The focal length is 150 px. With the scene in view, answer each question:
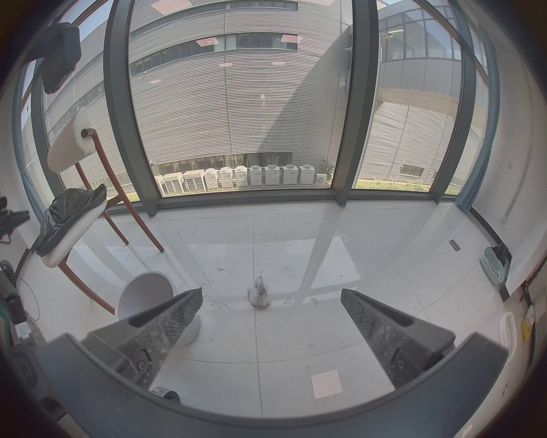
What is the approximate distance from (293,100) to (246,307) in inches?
42.99

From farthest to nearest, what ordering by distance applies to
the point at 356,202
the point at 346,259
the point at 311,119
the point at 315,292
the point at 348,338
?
the point at 356,202 > the point at 311,119 > the point at 346,259 > the point at 315,292 > the point at 348,338

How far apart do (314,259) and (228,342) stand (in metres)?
0.50

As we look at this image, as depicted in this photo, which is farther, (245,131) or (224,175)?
(224,175)

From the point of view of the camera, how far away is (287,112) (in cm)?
77.3

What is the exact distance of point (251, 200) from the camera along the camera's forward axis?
3.294 feet

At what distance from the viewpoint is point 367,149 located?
2.958ft

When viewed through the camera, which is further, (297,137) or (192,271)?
(297,137)

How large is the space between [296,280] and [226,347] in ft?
1.22

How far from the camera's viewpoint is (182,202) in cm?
98.1

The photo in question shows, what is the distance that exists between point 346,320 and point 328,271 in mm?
224

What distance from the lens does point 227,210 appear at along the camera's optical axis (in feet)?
3.11

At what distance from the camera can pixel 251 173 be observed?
1.02 metres

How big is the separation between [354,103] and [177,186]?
1348 millimetres

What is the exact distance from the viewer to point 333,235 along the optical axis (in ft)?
2.54

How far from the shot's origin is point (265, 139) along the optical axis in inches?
34.29

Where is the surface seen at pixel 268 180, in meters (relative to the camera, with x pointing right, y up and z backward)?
(-0.025, 0.282, -1.061)

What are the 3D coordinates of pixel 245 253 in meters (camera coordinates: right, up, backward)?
(-0.128, -0.165, -0.707)

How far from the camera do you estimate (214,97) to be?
2.202ft

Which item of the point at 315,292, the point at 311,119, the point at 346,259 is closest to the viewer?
the point at 315,292

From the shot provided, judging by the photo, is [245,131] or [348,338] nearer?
[348,338]

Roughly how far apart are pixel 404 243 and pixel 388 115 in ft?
2.90

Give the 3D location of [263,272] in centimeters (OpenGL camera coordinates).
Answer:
(-3.6, -23.3, -63.0)
